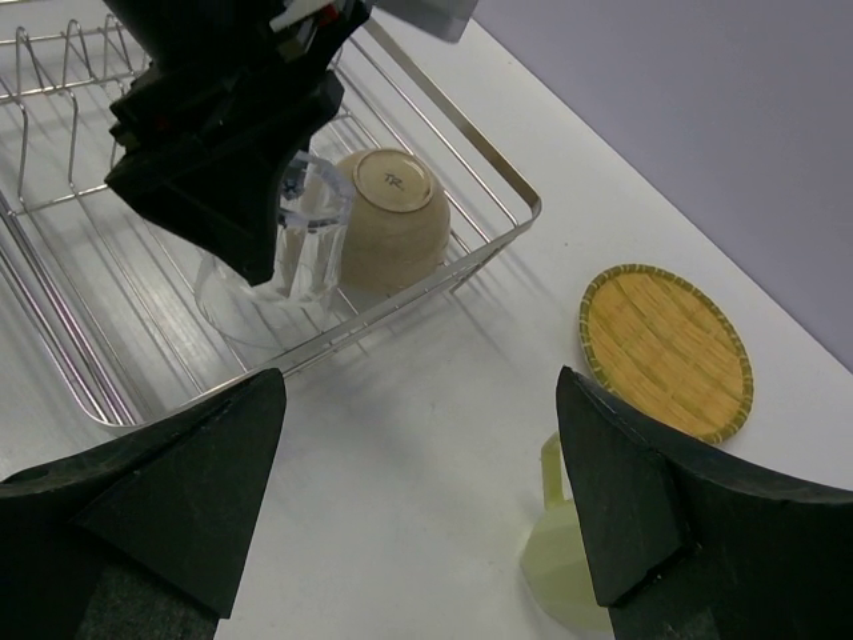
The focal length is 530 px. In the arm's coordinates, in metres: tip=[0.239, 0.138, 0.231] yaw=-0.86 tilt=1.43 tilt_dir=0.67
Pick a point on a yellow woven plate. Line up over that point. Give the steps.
Yellow woven plate: pixel (661, 347)
Spot straight below the gripper: (332, 522)
Offset right in the image ≈ 0.284 m
Offset up in the image ≈ 0.169 m
Image right, in the arm's axes = (cos(yaw), sin(yaw)) = (cos(-0.86), sin(-0.86)) = (0.652, -0.758)
Image up, in the arm's axes = (-sin(yaw), cos(yaw)) = (0.758, 0.652)
Move = offset right · image right + offset up · image up = 0.284 · (0.652, -0.758) + 0.169 · (0.758, 0.652) = (0.313, -0.105) m
Goal = tip + move = (0.239, 0.138) + (0.313, -0.105) = (0.552, 0.033) m
Distance to move = √(0.313² + (-0.105)²) = 0.330 m
Lined up before the move (within 0.02 m)? 0.330 ≥ 0.02, so no
